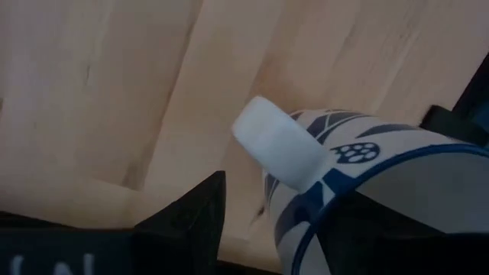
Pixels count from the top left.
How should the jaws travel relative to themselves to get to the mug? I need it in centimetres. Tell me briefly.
2.4 cm right, 2.0 cm up and 2.3 cm back to reach the mug.

